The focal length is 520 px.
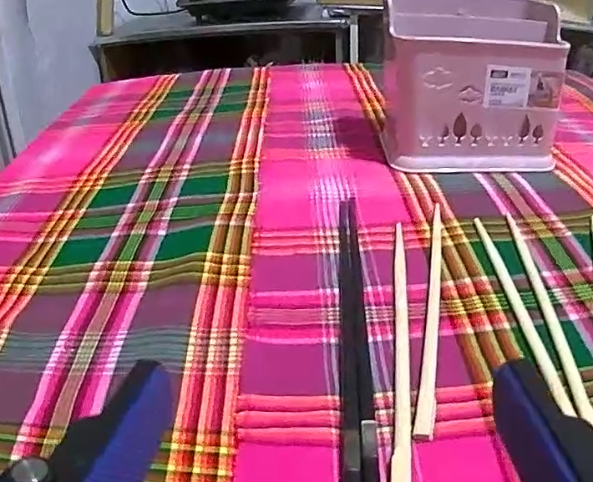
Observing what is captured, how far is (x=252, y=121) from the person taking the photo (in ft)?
1.719

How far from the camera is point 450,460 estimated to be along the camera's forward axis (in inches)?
7.18

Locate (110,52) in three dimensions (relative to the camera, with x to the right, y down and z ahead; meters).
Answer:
(-0.557, -0.553, 1.381)

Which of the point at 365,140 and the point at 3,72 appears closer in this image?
the point at 365,140

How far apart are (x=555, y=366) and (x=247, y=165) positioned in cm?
29.1

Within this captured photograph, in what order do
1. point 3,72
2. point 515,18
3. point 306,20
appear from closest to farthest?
point 515,18, point 3,72, point 306,20

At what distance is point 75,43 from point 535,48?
126.6 cm

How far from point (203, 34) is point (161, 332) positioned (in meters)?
1.203

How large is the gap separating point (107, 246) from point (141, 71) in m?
1.349

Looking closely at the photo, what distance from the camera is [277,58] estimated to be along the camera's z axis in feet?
4.589

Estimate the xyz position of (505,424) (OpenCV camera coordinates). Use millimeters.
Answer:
(46, 42, 103)

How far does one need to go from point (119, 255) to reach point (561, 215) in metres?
0.306

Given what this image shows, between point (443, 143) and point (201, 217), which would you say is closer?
point (201, 217)

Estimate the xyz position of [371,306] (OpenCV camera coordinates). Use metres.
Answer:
(0.039, 0.034, 0.267)

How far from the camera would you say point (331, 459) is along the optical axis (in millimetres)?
189

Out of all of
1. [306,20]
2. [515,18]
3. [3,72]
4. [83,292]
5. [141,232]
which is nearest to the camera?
[83,292]

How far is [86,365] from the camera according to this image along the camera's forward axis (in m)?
0.237

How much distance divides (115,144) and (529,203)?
1.276 ft

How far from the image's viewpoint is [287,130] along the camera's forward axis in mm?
494

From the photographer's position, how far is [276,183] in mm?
396

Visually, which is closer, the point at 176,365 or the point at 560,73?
the point at 176,365

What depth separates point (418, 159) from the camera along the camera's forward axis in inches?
15.78

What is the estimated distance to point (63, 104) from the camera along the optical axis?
1.257 metres
